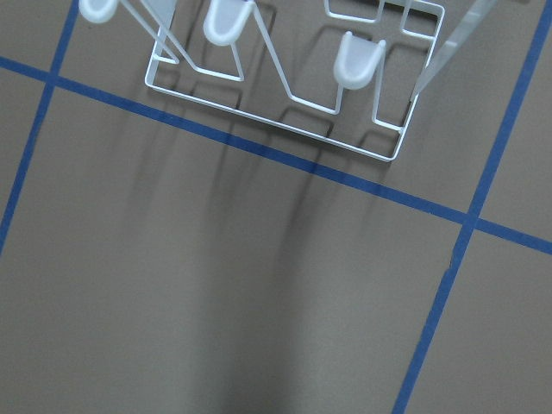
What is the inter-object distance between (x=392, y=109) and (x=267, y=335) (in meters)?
0.224

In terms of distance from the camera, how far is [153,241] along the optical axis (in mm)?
365

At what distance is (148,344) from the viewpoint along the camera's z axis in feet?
1.205

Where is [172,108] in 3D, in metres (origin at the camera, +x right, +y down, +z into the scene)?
(-0.095, -0.088, 0.361)

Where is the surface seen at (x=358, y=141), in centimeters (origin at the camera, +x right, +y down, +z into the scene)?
(7.0, -5.5, 34.2)

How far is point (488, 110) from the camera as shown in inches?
13.00

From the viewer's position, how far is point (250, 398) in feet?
1.172

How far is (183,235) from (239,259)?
5.6 cm

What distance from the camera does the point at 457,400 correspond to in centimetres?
33.8

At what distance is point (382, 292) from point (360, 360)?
0.063m

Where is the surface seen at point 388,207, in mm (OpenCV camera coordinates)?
(95, 1, 341)

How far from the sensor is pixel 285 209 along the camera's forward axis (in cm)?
35.1

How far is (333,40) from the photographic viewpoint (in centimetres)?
34.3

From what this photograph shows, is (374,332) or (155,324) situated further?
(155,324)

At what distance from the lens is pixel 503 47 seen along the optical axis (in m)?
0.328

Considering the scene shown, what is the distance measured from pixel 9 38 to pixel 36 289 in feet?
0.793

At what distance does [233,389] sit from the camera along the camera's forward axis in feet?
1.178

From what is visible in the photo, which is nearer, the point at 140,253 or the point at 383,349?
the point at 383,349

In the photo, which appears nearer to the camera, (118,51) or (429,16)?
(429,16)

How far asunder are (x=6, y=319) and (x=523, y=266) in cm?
47.2

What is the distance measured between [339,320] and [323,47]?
237mm
